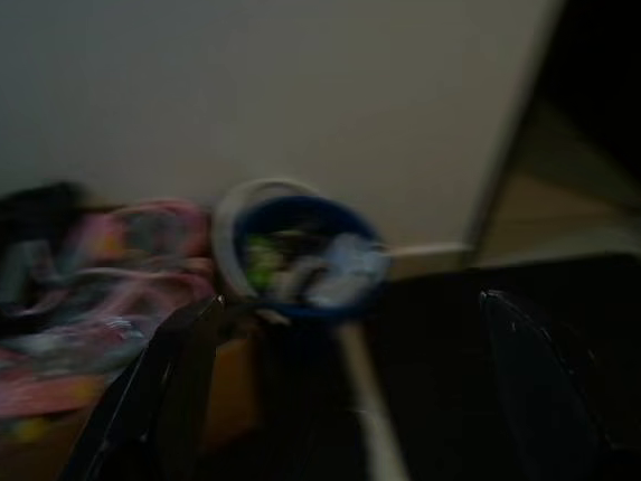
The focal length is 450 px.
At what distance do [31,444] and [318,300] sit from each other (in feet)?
1.461

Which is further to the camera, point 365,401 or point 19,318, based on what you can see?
point 365,401

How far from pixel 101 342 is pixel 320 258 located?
39.6 centimetres

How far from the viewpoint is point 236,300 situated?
2.446 ft

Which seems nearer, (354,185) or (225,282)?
(225,282)

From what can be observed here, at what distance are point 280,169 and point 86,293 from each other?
403 millimetres

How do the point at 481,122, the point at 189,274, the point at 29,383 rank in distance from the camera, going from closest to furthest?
1. the point at 29,383
2. the point at 189,274
3. the point at 481,122

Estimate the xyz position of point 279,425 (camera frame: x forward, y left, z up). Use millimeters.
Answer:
(873, 79, -353)

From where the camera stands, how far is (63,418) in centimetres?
57.0

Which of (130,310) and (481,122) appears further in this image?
(481,122)

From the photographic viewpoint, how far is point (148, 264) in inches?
28.30

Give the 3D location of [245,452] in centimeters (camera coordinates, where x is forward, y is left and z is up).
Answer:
(84.3, 13.8, -39.1)

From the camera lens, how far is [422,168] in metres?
0.943

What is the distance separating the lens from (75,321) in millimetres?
675

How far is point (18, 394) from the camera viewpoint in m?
0.555

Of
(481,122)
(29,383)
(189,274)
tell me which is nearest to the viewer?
(29,383)

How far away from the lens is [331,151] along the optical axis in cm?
88.4

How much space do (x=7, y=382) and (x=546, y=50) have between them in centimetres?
98.3

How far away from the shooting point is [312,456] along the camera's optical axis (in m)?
0.832

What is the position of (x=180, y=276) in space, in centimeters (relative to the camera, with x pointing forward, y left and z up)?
(71.9, 21.9, -5.7)

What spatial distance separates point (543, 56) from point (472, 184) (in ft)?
0.903

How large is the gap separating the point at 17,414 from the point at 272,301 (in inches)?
14.55

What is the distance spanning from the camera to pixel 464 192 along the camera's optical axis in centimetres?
100.8
